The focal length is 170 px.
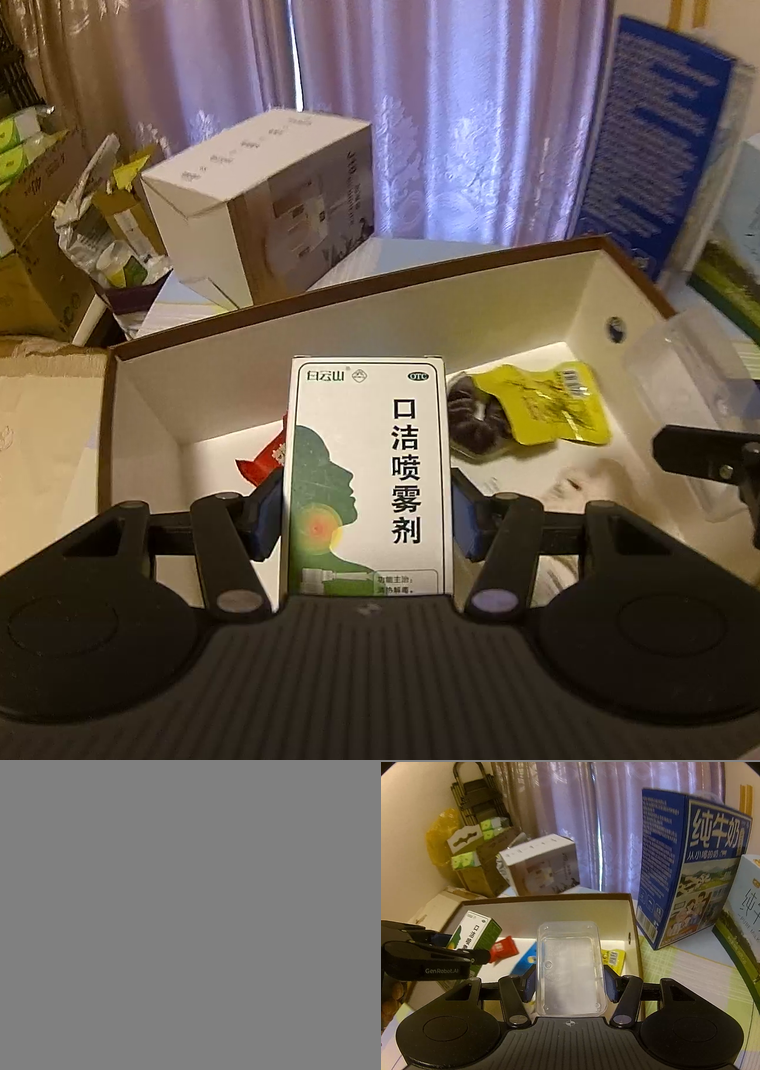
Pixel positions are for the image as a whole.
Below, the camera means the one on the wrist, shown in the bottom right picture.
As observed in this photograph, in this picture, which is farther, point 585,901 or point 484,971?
point 484,971

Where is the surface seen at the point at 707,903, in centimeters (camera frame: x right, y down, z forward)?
(27.1, -4.5, 26.9)

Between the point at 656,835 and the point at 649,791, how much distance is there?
67 millimetres

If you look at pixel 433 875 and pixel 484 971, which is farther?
pixel 433 875

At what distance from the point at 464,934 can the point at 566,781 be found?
1.378m

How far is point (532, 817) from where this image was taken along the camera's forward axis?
4.683 feet

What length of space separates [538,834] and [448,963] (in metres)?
1.702

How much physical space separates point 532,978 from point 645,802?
0.266m

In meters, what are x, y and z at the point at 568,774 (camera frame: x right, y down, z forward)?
(-0.010, -1.129, 0.963)

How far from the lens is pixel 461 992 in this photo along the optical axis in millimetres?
74

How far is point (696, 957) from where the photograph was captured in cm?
29.4

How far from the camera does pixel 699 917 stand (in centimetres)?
29.2

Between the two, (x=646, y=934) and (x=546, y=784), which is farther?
(x=546, y=784)

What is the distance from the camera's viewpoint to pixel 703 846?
17.6 centimetres

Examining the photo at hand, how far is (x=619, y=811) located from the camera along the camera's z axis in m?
1.042

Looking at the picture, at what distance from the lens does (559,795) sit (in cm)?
114.4

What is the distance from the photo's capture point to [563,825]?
134.6 centimetres
